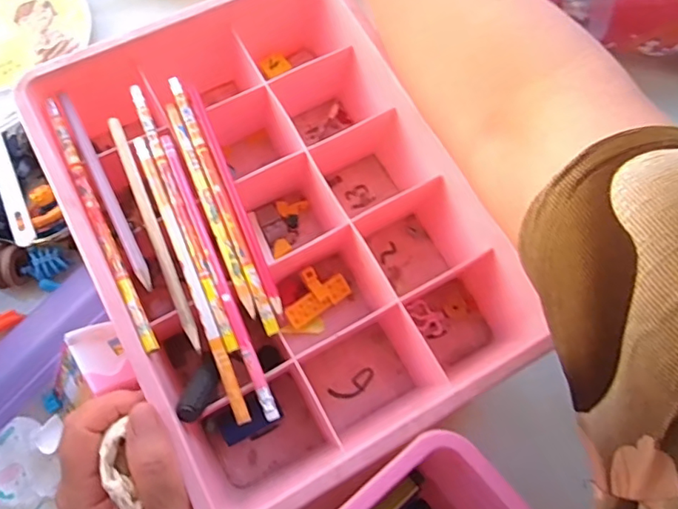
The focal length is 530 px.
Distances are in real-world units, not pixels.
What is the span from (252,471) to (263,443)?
19mm

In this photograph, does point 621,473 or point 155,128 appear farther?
point 155,128

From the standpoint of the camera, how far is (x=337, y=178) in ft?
1.359

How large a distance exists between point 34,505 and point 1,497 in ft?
0.070

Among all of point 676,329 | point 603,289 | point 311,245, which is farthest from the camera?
point 311,245

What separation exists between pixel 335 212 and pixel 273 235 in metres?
0.053

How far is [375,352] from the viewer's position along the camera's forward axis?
1.245 feet

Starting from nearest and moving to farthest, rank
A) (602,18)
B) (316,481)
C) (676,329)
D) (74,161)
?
(676,329), (316,481), (74,161), (602,18)

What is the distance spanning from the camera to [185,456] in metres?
0.263

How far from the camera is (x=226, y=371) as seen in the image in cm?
29.2

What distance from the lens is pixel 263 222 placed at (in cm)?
38.4

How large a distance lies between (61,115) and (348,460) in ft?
0.911

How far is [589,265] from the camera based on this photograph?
221 millimetres

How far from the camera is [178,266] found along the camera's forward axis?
1.006ft

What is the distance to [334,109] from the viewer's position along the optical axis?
0.429 m

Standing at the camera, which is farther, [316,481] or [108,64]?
[108,64]

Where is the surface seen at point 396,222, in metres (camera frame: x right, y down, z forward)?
(0.042, -0.025, 0.412)

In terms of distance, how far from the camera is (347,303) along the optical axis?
386mm

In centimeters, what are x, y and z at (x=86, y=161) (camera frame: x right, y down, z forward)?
(-16.1, -5.8, 31.6)

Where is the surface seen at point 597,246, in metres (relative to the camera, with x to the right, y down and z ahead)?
(0.099, -0.003, 0.218)

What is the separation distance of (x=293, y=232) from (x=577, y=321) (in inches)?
8.40

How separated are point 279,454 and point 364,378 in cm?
7.7

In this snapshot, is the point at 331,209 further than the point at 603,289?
Yes
